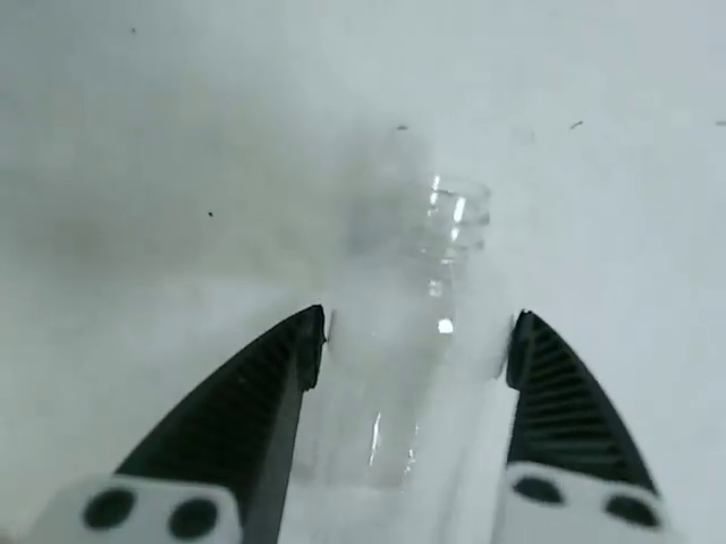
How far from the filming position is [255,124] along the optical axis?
0.124m

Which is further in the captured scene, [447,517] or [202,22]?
[447,517]

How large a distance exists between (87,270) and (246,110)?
61 mm

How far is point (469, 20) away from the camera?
0.118m

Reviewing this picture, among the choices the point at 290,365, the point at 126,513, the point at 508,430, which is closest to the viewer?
the point at 126,513

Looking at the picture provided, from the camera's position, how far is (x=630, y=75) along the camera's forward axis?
0.405 ft

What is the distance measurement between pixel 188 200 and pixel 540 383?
0.310 ft

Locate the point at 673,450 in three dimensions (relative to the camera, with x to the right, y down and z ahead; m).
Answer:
(0.095, 0.056, 0.162)

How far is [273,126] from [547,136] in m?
0.067

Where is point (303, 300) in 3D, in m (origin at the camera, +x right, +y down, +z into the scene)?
(-0.019, 0.008, 0.141)

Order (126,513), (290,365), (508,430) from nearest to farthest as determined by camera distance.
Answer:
(126,513), (290,365), (508,430)

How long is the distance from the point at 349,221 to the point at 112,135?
0.061m

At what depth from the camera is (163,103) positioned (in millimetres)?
122

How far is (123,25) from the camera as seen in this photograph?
11.6 cm

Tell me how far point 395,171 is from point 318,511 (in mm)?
113

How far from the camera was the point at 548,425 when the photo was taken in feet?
0.305

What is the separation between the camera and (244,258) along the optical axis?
136mm

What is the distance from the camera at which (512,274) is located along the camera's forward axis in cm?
14.0

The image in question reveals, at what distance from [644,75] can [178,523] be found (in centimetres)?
13.5

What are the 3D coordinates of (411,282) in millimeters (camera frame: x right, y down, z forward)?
(11, 3, 139)

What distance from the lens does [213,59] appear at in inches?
4.70

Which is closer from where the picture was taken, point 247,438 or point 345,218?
point 247,438
